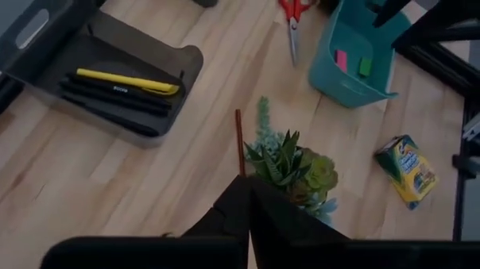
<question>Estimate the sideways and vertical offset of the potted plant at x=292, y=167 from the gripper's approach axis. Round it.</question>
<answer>Right by 7 cm, then down by 7 cm</answer>
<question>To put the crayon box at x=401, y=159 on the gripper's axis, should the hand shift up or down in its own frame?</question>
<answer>Down</answer>
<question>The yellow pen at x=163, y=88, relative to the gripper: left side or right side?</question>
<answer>Left</answer>
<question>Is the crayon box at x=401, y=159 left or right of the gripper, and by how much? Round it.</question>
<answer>Right by 29 cm</answer>
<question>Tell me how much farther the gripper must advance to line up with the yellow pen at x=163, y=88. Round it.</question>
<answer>28 cm</answer>
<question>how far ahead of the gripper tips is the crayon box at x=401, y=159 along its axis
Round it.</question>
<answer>32 cm</answer>
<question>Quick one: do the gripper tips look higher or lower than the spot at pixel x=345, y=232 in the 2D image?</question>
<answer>Higher</answer>
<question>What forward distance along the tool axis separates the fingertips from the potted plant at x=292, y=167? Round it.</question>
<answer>18 cm</answer>
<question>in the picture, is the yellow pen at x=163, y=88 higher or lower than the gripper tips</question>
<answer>Higher</answer>
